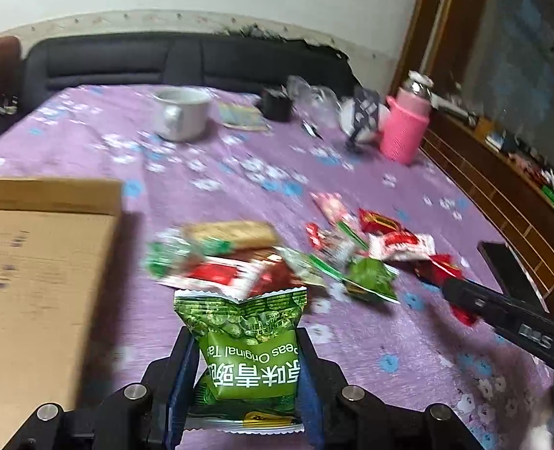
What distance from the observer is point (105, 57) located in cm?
113.4

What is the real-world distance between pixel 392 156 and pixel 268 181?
324mm

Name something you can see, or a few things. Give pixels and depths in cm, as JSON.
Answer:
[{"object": "green pea packet", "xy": [247, 350], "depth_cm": 9.8}, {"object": "white mug", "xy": [181, 113], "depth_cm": 37.0}, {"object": "purple flowered tablecloth", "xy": [396, 379], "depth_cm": 19.6}]

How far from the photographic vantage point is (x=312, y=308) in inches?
9.21

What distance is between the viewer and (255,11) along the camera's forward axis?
137.4 cm

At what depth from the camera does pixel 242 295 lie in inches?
7.45

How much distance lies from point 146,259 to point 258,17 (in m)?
1.68

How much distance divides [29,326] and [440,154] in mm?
1436

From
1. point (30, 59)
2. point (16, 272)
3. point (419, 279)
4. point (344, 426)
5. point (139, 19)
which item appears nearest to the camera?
point (344, 426)

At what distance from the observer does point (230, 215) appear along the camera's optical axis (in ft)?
0.98

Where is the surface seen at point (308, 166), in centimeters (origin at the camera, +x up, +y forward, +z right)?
(8.6, 43.6, 4.8)

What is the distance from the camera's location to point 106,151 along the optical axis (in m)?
0.34

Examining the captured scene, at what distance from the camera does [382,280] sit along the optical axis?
238 mm

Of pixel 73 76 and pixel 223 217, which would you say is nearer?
pixel 223 217

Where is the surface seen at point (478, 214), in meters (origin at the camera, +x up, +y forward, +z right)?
(0.031, 0.484, 0.390)

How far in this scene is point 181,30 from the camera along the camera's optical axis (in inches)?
52.93

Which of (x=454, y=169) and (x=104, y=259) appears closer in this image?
(x=104, y=259)

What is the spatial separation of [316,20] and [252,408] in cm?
189.6
